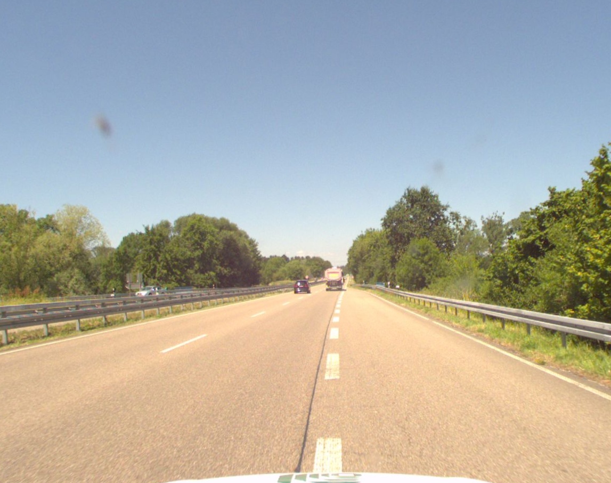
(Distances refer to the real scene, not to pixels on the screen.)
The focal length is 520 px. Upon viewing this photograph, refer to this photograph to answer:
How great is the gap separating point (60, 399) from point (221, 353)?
4497mm

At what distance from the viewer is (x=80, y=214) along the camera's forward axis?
57648 mm

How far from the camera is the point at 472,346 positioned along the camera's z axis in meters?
11.5

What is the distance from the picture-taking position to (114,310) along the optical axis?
2044cm

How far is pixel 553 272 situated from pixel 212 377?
10444 millimetres

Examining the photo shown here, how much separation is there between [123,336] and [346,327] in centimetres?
689

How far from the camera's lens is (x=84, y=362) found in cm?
1014

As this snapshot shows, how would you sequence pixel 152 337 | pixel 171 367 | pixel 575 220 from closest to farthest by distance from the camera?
1. pixel 171 367
2. pixel 575 220
3. pixel 152 337

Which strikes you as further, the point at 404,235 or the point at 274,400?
the point at 404,235

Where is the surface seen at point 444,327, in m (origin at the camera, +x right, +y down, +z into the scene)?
(4.49, 2.75, 16.46)

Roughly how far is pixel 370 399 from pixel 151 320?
16.8m

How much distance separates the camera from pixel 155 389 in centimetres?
734

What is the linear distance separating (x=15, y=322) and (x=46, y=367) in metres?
5.62

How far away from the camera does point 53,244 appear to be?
57.9m

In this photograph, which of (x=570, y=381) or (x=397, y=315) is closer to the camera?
(x=570, y=381)

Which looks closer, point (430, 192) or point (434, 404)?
point (434, 404)

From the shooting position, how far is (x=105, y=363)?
392 inches

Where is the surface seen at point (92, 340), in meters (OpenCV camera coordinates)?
(-5.86, 2.73, 14.20)

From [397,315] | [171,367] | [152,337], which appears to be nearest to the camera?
[171,367]

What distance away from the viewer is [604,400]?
6.27 meters

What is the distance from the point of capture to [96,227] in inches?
2355

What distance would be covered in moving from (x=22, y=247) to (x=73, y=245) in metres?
4.73

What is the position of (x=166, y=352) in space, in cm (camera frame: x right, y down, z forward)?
(-310, 246, 1143)
